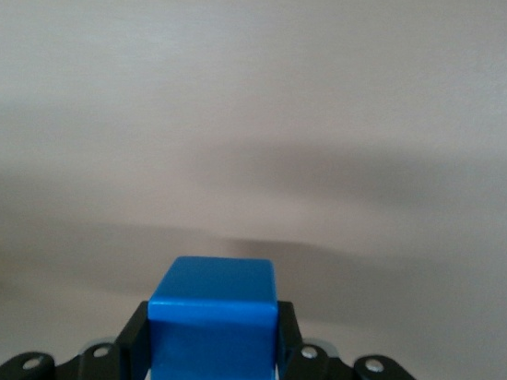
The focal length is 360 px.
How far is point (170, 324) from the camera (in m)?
0.133
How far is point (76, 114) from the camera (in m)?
0.224
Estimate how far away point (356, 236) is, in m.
0.226
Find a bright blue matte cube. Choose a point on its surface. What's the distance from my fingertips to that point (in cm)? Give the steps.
Where the fingertips would meet: pixel (218, 321), depth ≈ 16.4 cm
Bright blue matte cube: pixel (213, 338), depth ≈ 13.4 cm
Forward = object depth - fingertip depth = 13.4 - 16.4 = -3.0 cm
Right of the fingertips ≈ 0.0 cm
Down from the fingertips ≈ -0.4 cm
Total distance = √(forward² + right² + down²) = √((-3.0)² + 0.0² + (-0.4)²) = 3.0 cm
